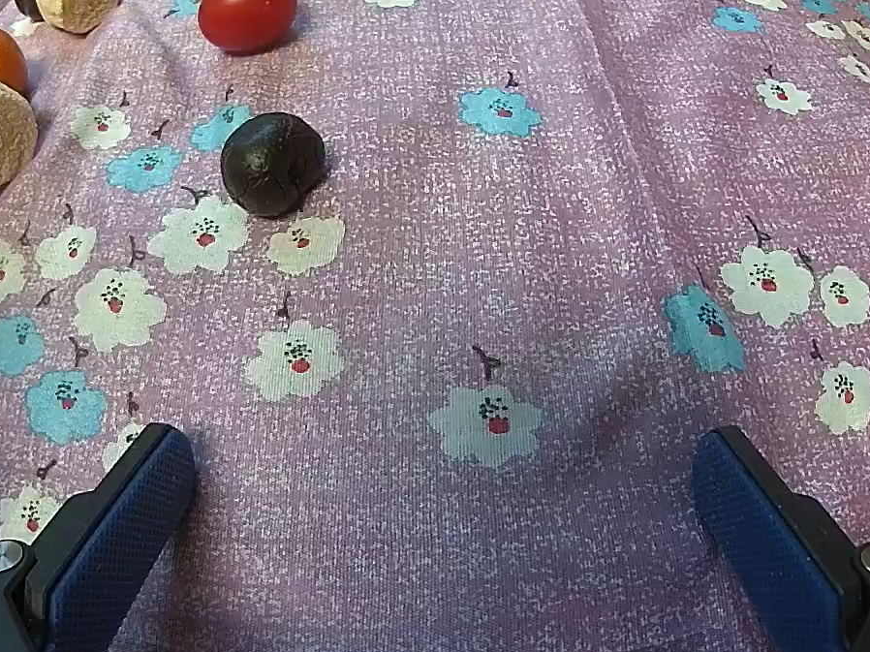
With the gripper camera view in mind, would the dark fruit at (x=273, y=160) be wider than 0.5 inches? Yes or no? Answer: Yes
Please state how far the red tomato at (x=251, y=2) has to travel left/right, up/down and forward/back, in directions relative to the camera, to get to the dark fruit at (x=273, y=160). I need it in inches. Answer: Right: 0.8 inches, down: 2.2 inches, back: 1.2 inches
